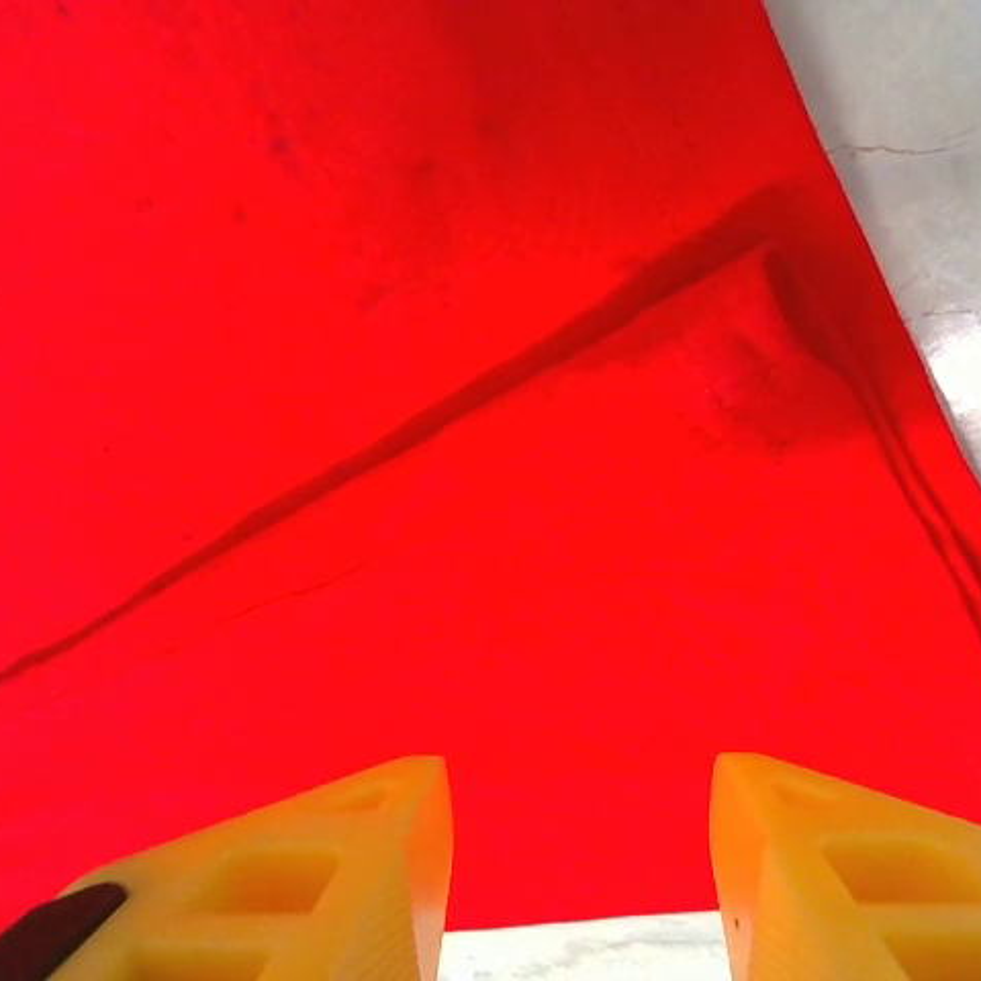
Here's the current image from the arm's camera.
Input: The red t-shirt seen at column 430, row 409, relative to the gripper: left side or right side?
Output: It's left for the red t-shirt seen at column 430, row 409.
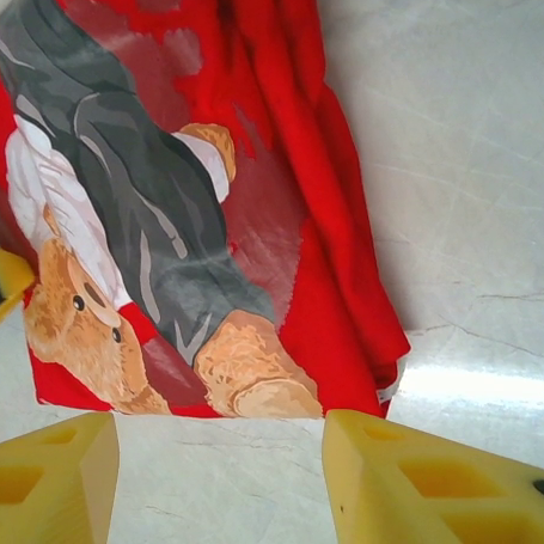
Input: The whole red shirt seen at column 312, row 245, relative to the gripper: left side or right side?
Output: It's right for the whole red shirt seen at column 312, row 245.
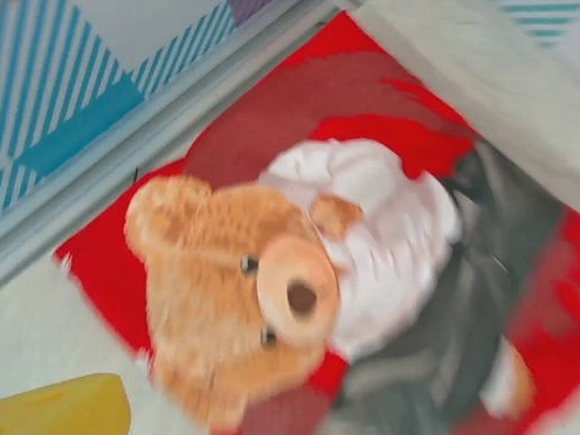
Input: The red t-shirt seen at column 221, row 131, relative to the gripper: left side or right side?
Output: It's left for the red t-shirt seen at column 221, row 131.
